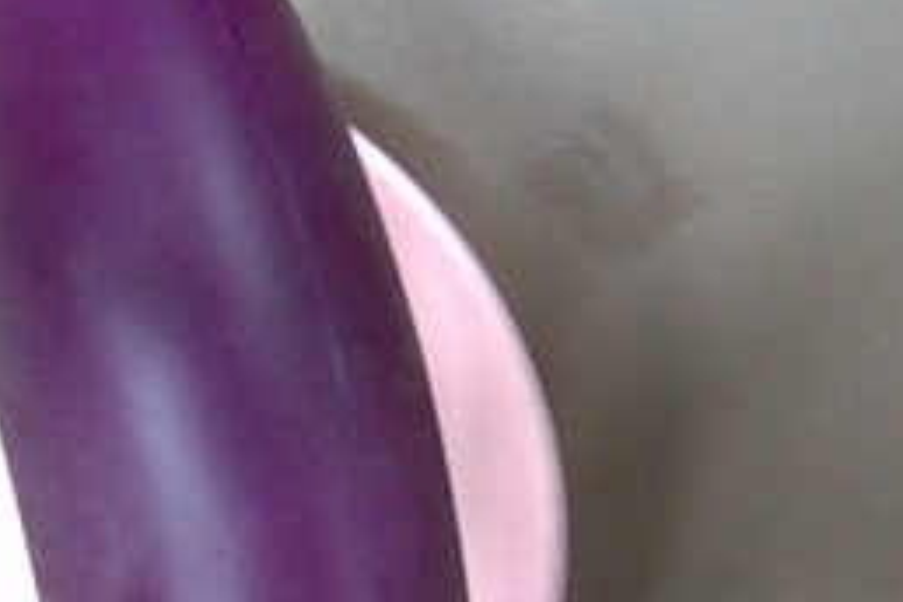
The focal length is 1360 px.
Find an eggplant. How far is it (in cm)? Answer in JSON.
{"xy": [194, 334], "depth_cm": 10.5}
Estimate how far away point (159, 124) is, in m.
0.105
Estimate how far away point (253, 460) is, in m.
0.106
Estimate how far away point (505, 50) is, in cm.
26.5
